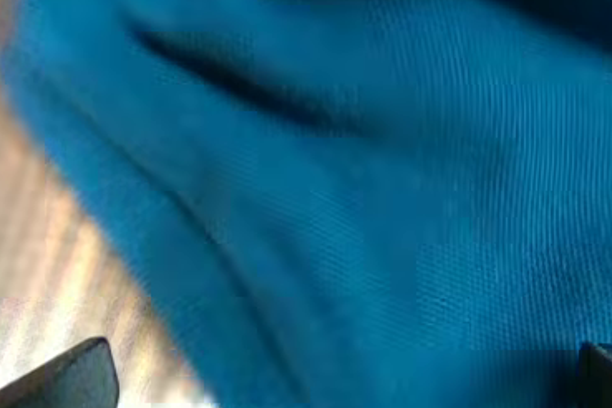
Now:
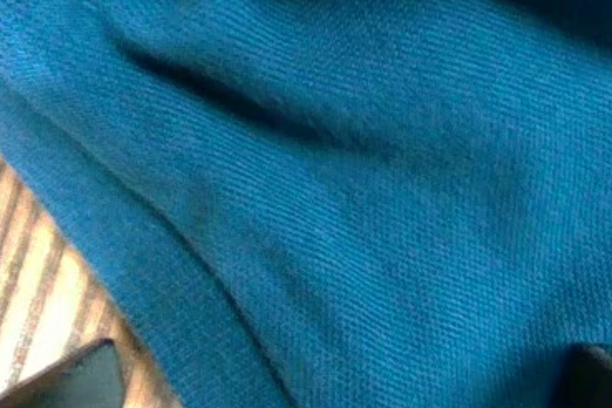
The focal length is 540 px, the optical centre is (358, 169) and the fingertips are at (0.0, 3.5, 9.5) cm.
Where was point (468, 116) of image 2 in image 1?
[456, 103]
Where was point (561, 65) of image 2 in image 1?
[541, 57]
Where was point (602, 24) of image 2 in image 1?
[578, 19]
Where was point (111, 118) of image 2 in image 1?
[129, 101]
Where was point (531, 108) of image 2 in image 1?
[514, 96]
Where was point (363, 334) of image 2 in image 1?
[356, 306]
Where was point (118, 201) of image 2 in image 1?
[131, 178]
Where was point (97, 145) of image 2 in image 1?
[114, 126]
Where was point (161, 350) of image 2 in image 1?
[170, 315]
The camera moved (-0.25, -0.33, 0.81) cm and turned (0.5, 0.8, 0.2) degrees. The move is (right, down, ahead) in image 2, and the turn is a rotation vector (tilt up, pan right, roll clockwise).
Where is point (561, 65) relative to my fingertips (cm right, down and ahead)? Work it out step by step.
In image 1: (541, 57)
Lens distortion: small
With the camera's turn undone = (541, 57) rotated by (-0.5, -0.8, -0.2) degrees = (532, 62)
Shift in x = 532 − 561 = -29 px
Pixels from centre = 532 − 358 = 174 px
Depth = (focal length × move right − pixels from centre × move ahead) ÷ shift = (540 × (-0.25) − 174 × 0.81) ÷ (-29) = (-135 − 140.94) ÷ (-29) = -275.94 ÷ (-29) = 9.5 cm
Right of the camera = (x − centre x) × depth ÷ focal length = (561 − 358) × 9.5 ÷ 540 = 3.6 cm
Down from the camera = (y − centre y) × depth ÷ focal length = (65 − 169) × 9.5 ÷ 540 = -1.8 cm
Offset = (right, down, depth) − fingertips = (3.6, -1.8, 9.5) − (0.0, 3.5, 9.5) = (3.6, -5.3, 0.0) cm
Is that point where the fingertips would close? no
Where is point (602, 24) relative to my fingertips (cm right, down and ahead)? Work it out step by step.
In image 1: (578, 19)
Lens distortion: small
With the camera's turn undone = (578, 19) rotated by (-0.5, -0.8, -0.2) degrees = (568, 24)
Shift in x = 568 − 602 = -34 px
Pixels from centre = 568 − 358 = 210 px
Depth = (focal length × move right − pixels from centre × move ahead) ÷ shift = (540 × (-0.25) − 210 × 0.81) ÷ (-34) = (-135 − 170.1) ÷ (-34) = -305.1 ÷ (-34) = 9.0 cm
Right of the camera = (x − centre x) × depth ÷ focal length = (602 − 358) × 9.0 ÷ 540 = 4.1 cm
Down from the camera = (y − centre y) × depth ÷ focal length = (24 − 169) × 9.0 ÷ 540 = -2.4 cm
Offset = (right, down, depth) − fingertips = (4.1, -2.4, 9.0) − (0.0, 3.5, 9.5) = (4.1, -5.9, -0.5) cm
Is that point where the fingertips would close? no
